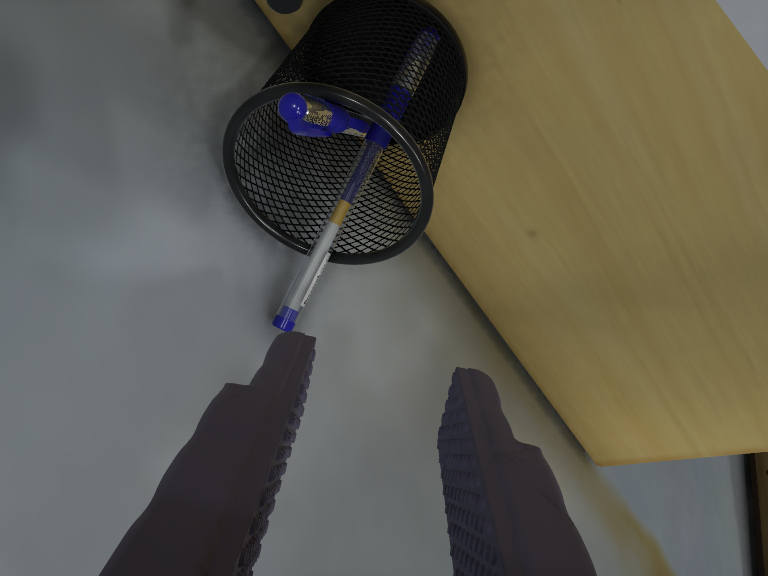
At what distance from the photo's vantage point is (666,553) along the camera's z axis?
0.657 metres

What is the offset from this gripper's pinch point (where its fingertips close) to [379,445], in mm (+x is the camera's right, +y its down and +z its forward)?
(0, 50, 154)

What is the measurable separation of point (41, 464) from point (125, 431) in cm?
3.1

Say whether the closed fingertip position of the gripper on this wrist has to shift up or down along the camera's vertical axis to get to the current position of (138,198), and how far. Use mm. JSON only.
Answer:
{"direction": "up", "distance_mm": 64}

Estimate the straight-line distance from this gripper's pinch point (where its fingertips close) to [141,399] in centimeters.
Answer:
10.0

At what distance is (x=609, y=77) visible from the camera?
12.90 inches

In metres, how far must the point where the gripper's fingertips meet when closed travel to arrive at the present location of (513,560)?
0.095

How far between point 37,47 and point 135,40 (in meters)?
0.046

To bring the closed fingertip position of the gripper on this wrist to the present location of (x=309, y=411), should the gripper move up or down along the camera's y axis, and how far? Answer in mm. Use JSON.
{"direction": "down", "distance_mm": 27}

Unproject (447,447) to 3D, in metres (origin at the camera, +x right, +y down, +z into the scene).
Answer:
(0.016, 0.041, 0.187)

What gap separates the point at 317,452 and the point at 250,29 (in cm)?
20.7

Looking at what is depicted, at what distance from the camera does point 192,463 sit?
0.122 metres

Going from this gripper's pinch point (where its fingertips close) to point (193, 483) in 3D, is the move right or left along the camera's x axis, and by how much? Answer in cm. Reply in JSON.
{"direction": "left", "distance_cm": 2.9}

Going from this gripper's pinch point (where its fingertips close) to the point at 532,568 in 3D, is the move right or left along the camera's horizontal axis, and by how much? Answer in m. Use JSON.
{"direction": "right", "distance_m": 0.025}

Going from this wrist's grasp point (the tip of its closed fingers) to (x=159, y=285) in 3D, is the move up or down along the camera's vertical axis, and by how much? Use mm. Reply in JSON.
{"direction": "up", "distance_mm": 30}

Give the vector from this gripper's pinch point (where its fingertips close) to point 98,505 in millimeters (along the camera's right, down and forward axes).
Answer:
(-92, 42, 29)

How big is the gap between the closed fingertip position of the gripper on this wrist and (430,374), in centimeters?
20.9

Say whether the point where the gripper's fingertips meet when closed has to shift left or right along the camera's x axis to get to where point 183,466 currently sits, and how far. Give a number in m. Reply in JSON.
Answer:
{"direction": "left", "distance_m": 0.032}

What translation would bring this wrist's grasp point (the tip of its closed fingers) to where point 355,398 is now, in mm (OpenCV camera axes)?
(-12, 25, 147)

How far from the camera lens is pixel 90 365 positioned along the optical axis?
0.245 m
